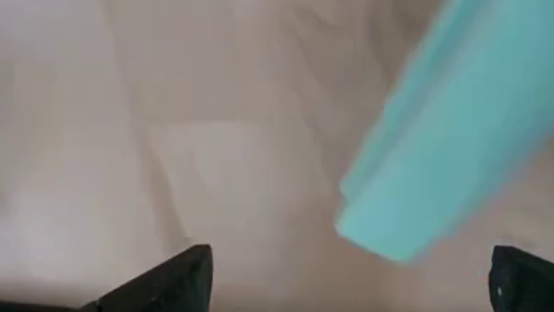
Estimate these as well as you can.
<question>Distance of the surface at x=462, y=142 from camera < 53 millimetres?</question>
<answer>No.</answer>
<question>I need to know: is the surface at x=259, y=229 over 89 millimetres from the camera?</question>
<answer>Yes.</answer>
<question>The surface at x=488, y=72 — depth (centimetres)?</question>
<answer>10.0 centimetres.</answer>
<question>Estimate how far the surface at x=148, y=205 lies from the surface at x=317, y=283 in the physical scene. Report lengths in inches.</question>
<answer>3.5 inches.</answer>
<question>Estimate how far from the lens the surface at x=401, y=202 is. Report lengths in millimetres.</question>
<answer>133 millimetres.</answer>
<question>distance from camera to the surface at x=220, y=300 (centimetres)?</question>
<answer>23.6 centimetres.</answer>
